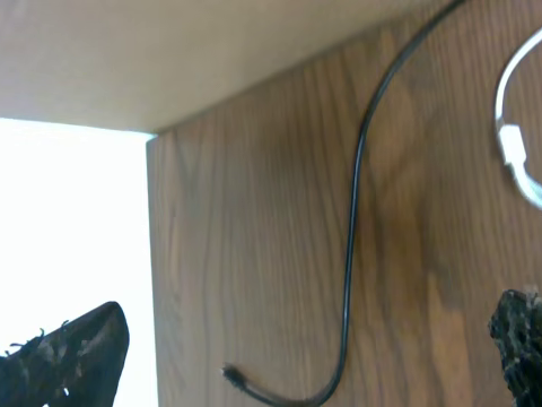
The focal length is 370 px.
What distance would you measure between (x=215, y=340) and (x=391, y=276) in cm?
20.0

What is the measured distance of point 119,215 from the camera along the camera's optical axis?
0.42m

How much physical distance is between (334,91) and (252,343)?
0.702 ft

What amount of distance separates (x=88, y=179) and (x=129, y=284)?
0.401ft

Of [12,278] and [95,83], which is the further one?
[12,278]

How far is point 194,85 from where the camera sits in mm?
314

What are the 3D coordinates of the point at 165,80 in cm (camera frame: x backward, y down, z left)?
(-30.3, -9.9, 8.5)

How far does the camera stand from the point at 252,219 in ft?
1.03

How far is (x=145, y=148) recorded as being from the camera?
455mm

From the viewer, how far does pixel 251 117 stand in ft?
1.05

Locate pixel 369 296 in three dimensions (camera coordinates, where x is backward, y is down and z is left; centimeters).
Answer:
(-23.1, 6.0, -6.4)

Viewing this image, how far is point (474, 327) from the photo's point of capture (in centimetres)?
18.5

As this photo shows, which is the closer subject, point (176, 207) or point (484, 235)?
point (484, 235)

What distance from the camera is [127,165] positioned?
43.7 cm

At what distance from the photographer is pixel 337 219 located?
25.1 centimetres

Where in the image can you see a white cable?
(530, 193)

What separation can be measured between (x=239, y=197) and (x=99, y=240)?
179 millimetres

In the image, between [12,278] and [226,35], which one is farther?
[12,278]
